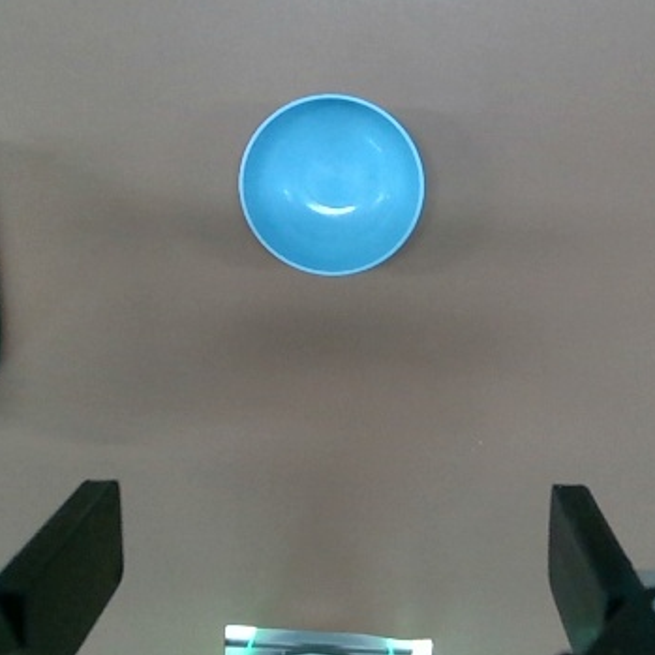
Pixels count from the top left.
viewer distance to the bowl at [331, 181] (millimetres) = 573
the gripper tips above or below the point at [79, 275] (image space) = below
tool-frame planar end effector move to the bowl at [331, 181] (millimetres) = 33 to the left, 61 up
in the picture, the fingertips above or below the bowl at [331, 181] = below
